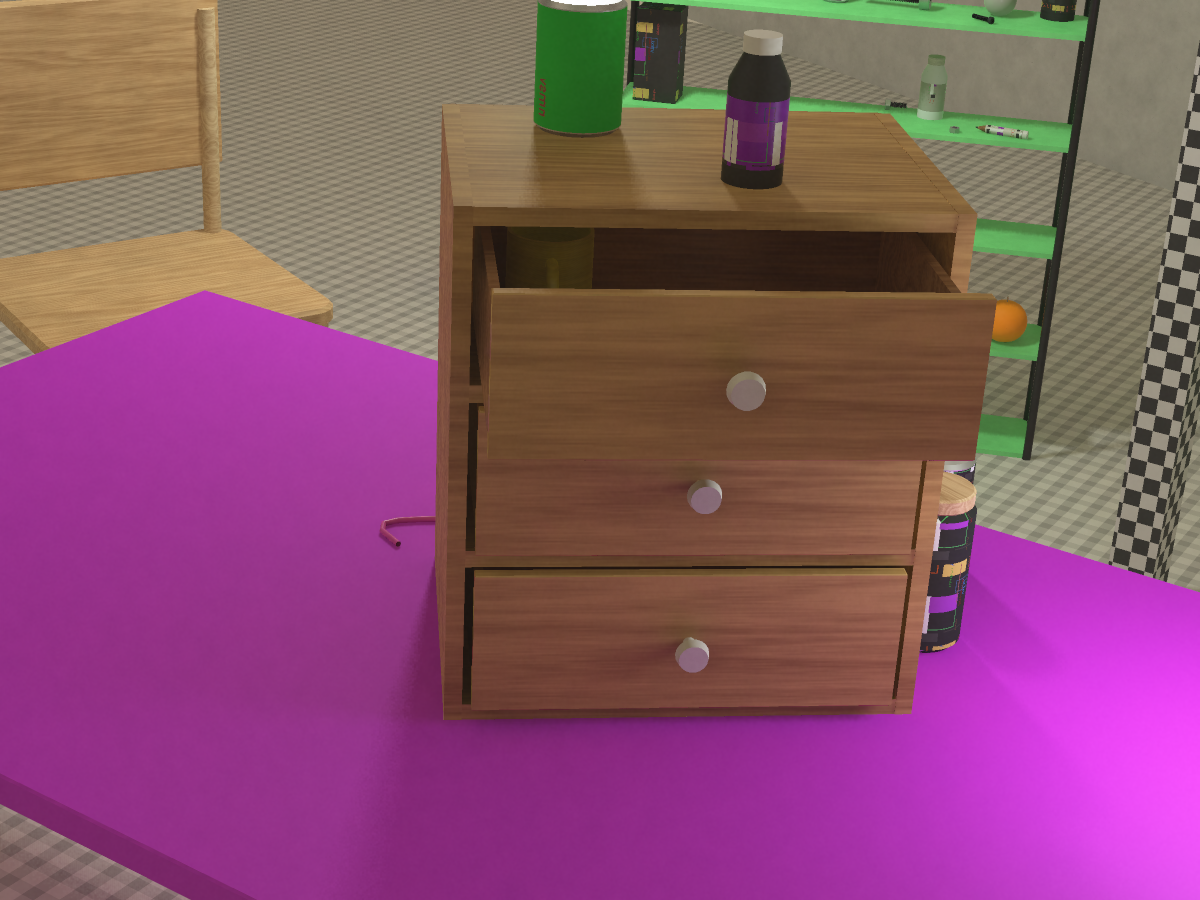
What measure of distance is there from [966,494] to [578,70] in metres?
0.500

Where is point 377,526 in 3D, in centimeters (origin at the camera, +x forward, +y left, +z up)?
(197.6, 22.0, -7.6)

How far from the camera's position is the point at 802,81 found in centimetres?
621.6

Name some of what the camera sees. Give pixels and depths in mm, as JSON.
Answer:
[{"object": "can", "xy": [580, 66], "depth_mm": 1632}]

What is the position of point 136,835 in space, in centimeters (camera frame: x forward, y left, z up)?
(149.6, 34.7, -28.8)

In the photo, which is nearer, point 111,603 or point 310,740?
point 310,740

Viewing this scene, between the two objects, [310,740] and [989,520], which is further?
[989,520]

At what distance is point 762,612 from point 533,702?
20.3 centimetres

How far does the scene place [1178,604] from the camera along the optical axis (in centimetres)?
190.9

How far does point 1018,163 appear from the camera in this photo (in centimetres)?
549.3

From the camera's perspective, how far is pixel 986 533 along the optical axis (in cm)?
202.8

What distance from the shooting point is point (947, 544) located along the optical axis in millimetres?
1750

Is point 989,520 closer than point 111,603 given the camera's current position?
No

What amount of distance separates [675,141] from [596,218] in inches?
8.01

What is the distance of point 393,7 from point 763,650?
219.14 inches

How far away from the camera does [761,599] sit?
5.348 ft

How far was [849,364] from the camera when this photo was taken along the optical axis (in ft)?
4.627

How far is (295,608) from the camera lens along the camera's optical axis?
71.64 inches
